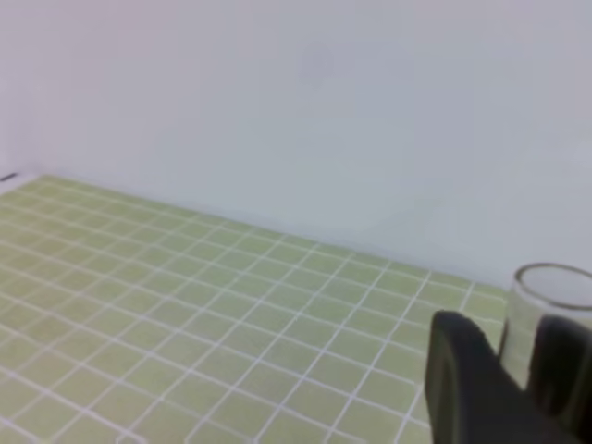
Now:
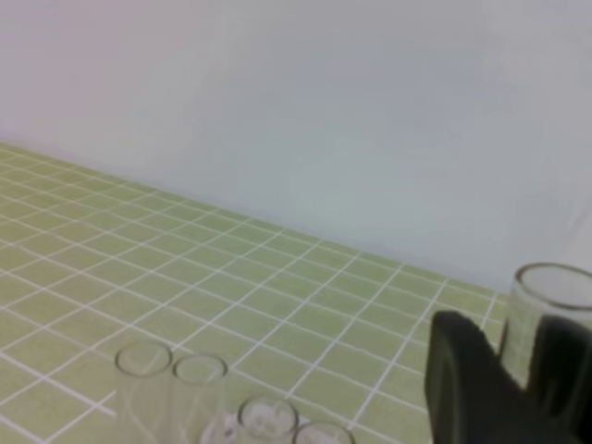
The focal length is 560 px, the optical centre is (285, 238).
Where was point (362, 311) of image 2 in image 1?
[350, 318]
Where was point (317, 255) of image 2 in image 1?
[313, 262]
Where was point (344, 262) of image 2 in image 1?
[337, 266]
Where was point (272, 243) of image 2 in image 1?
[272, 253]
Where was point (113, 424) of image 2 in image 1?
out of view
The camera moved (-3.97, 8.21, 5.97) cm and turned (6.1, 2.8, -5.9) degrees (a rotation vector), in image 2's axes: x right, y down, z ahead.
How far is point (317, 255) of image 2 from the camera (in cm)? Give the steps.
Match in image 1: (313, 262)
Lens distortion: small
Corrected for the turn = (313, 262) rotated by (-6.1, -2.8, 5.9) degrees = (280, 323)
Shift in y = 323 - 255 = 68 px
Pixels from centre = 323 - 238 = 85 px
Depth = (focal length * move down - pixels from centre * move ahead) / shift = (560 * 8.21 - 85 * 5.97) / 68 = (4597.6 - 507.45) / 68 = 4090.15 / 68 = 60.1 cm
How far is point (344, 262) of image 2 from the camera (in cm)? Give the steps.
Match in image 1: (337, 266)
Lens distortion: small
Corrected for the turn = (337, 266) rotated by (-6.1, -2.8, 5.9) degrees = (304, 330)
Shift in y = 330 - 262 = 68 px
Pixels from centre = 330 - 238 = 92 px
Depth = (focal length * move down - pixels from centre * move ahead) / shift = (560 * 8.21 - 92 * 5.97) / 68 = (4597.6 - 549.24) / 68 = 4048.36 / 68 = 59.5 cm
